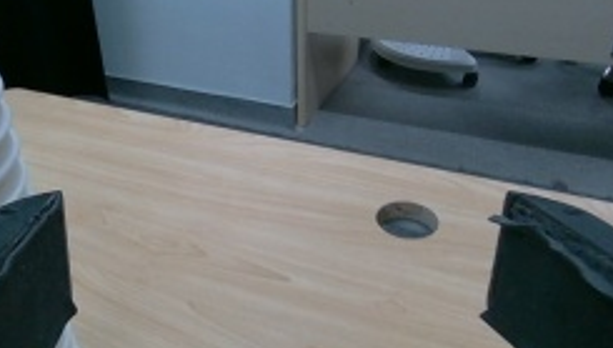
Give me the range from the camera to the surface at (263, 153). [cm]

54.9

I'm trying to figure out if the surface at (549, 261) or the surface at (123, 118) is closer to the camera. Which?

surface at (549, 261)

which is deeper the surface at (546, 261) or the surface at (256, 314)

surface at (256, 314)

